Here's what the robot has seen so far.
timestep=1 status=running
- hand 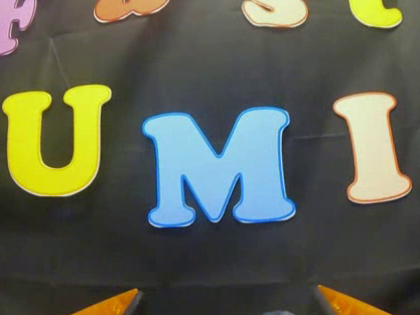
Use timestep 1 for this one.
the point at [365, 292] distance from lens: 63.5cm
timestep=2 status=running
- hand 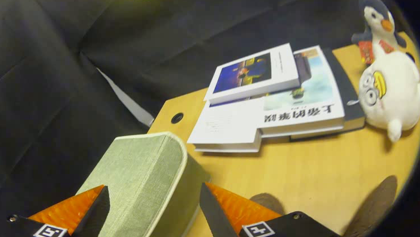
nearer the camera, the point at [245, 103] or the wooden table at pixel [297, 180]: the wooden table at pixel [297, 180]
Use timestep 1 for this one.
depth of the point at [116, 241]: 70.6cm
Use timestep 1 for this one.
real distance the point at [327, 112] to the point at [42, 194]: 72.0cm
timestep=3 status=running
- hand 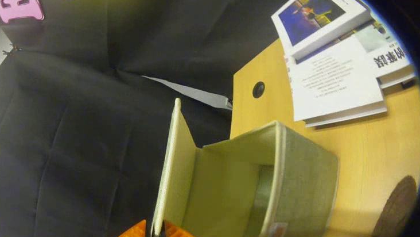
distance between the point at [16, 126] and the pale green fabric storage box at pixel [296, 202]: 104.6cm
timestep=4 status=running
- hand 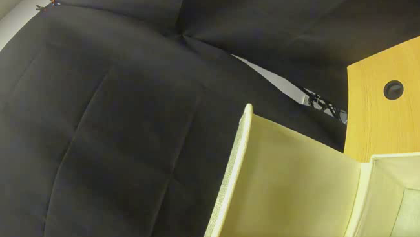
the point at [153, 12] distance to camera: 58.5cm
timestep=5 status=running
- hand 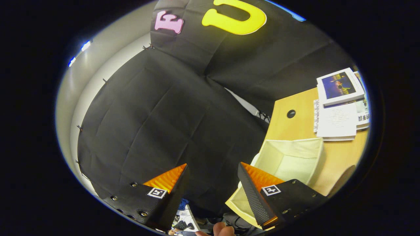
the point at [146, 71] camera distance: 66.1cm
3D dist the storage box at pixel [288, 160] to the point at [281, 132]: 19.5cm
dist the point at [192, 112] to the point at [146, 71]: 57.3cm
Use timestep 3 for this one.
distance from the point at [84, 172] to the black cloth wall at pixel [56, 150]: 17.9cm
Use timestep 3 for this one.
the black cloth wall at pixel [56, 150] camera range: 58.7cm
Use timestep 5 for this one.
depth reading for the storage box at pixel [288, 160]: 30.5cm
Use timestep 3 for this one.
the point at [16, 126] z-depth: 50.7cm
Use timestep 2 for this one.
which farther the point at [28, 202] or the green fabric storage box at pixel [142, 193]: the point at [28, 202]
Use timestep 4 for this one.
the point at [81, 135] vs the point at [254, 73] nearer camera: the point at [81, 135]
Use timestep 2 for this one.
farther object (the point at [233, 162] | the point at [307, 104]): the point at [233, 162]
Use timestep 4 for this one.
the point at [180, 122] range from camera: 64.5cm
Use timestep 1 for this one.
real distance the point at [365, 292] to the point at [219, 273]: 35.1cm
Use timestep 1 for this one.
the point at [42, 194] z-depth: 71.4cm
